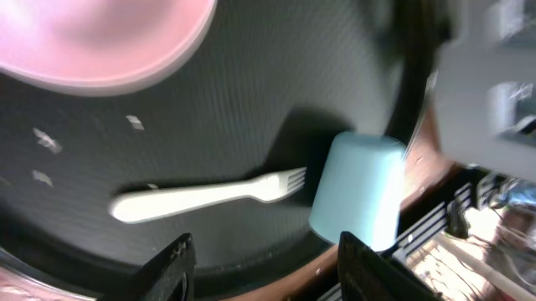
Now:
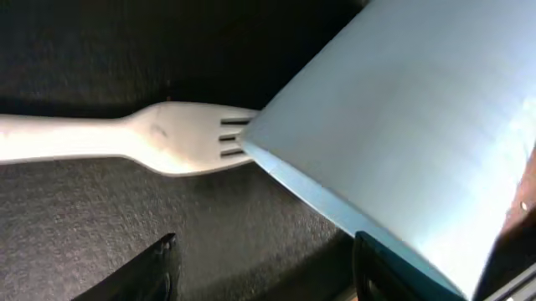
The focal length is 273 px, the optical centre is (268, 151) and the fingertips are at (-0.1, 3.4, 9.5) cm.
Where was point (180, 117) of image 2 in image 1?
[272, 178]
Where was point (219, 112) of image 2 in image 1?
[287, 174]
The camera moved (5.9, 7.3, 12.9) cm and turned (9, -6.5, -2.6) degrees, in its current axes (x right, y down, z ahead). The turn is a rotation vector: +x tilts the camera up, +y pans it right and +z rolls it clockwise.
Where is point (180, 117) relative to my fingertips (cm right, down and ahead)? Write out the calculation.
Match in image 1: (272, 178)
Lens distortion: small
Corrected for the turn = (272, 178) rotated by (-9, 6.5, 2.6) degrees = (302, 224)
Disparity in x = 302 - 180 = 122 px
Pixels from centre = 302 - 268 = 34 px
Depth = (focal length * move right - pixels from centre * move ahead) / disparity = (273 * 5.9 - 34 * 12.9) / 122 = (1610.7 - 438.6) / 122 = 1172.1 / 122 = 9.6 cm
Right of the camera = (x - centre x) * depth / focal length = (180 - 268) * 9.6 / 273 = -3.1 cm
Down from the camera = (y - centre y) * depth / focal length = (117 - 151) * 9.6 / 273 = -1.2 cm
From the fingertips = (right, down, depth) - fingertips = (-3.1, -1.2, 9.6) - (-0.1, 3.4, 9.5) = (-3.0, -4.6, 0.1) cm
If I closed now, would that point be between the fingertips? no
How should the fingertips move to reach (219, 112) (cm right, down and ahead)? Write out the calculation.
Match in image 1: (287, 174)
Lens distortion: small
Corrected for the turn = (287, 174) rotated by (-9, 6.5, 2.6) degrees = (317, 220)
Disparity in y = 220 - 112 = 108 px
Pixels from centre = 220 - 151 = 69 px
Depth = (focal length * move down - pixels from centre * move ahead) / disparity = (273 * 7.3 - 69 * 12.9) / 108 = (1992.9 - 890.1) / 108 = 1102.8 / 108 = 10.2 cm
Right of the camera = (x - centre x) * depth / focal length = (219 - 268) * 10.2 / 273 = -1.8 cm
Down from the camera = (y - centre y) * depth / focal length = (112 - 151) * 10.2 / 273 = -1.5 cm
From the fingertips = (right, down, depth) - fingertips = (-1.8, -1.5, 10.2) - (-0.1, 3.4, 9.5) = (-1.7, -4.9, 0.7) cm
If I closed now, would that point be between the fingertips? no
